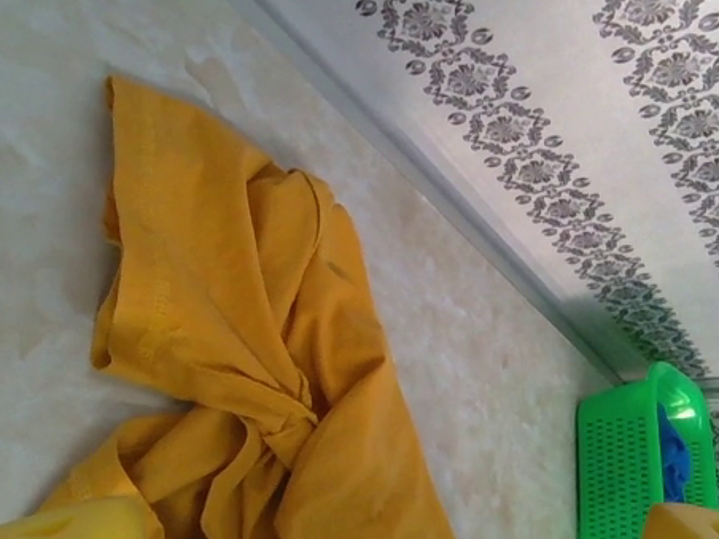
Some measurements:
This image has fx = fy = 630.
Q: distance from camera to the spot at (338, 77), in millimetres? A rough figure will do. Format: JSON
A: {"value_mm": 472}
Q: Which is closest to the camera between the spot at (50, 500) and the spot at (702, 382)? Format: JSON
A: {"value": "spot at (50, 500)"}
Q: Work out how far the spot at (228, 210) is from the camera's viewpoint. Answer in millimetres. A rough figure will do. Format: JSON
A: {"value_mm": 322}
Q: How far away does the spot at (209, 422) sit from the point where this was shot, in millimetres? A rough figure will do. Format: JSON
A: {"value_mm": 304}
